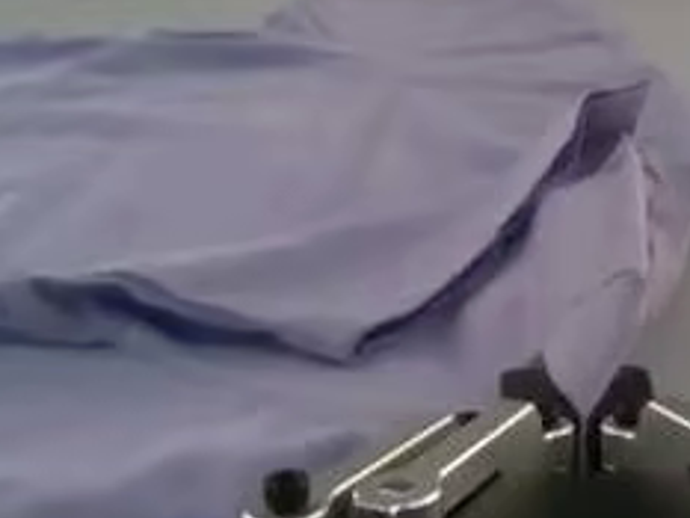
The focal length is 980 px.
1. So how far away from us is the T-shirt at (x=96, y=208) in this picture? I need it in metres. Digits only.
0.386
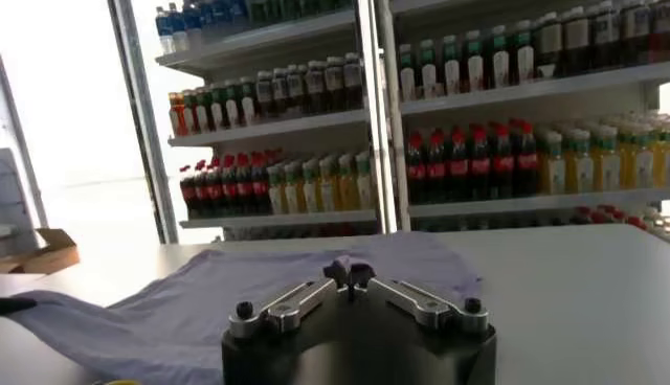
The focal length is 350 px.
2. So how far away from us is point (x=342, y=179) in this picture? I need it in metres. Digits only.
1.313
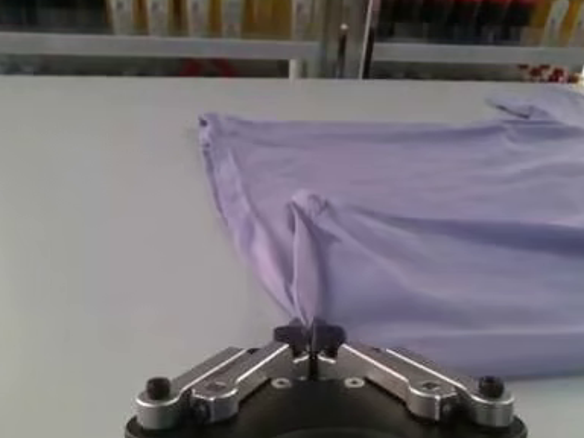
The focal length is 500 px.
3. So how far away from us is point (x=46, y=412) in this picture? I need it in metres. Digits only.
0.196
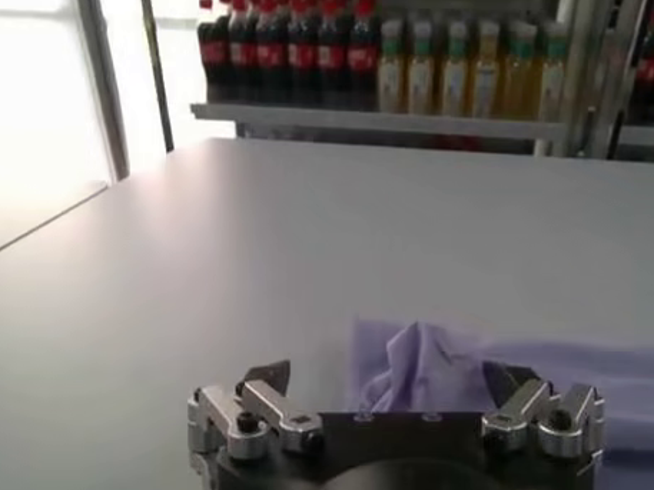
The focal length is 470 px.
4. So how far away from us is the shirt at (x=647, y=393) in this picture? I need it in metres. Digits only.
0.232
